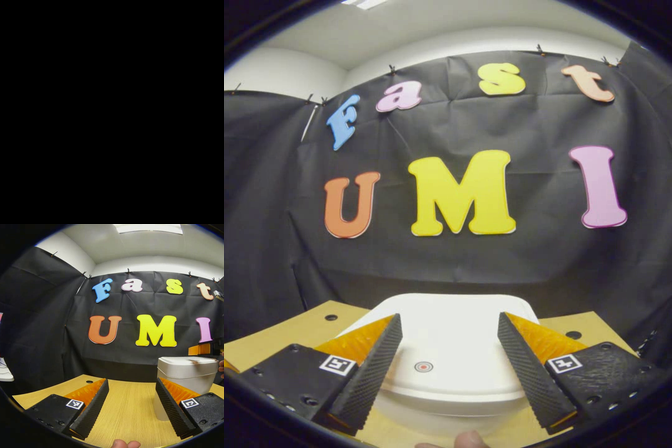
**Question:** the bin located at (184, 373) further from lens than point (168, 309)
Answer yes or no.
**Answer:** no

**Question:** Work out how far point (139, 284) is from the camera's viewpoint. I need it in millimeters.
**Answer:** 868 millimetres

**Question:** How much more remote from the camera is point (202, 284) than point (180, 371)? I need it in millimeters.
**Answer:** 426 millimetres

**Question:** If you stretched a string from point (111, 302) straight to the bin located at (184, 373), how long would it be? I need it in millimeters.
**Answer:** 883 millimetres

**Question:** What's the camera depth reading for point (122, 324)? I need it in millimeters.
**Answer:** 830 millimetres

